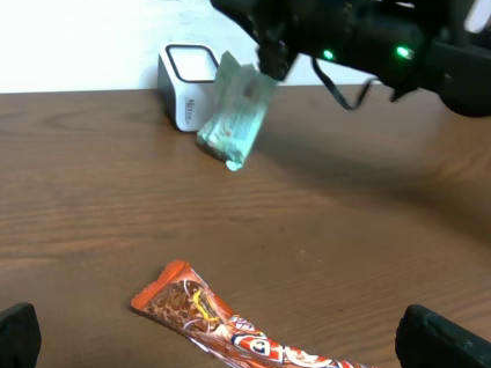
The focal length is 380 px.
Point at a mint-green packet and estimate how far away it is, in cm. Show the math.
Position in the image: (244, 87)
Edge pixels: (218, 157), (251, 65)
Apparent span = √((251 − 218)² + (157 − 65)²) = 98 px
Actual span ≈ 11.7 cm
Depth = focal length × actual span / apparent span = 380 × 11.7 / 98 = 45.4 cm
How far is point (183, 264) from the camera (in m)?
0.295
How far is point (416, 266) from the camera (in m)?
0.373
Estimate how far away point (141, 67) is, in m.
0.606
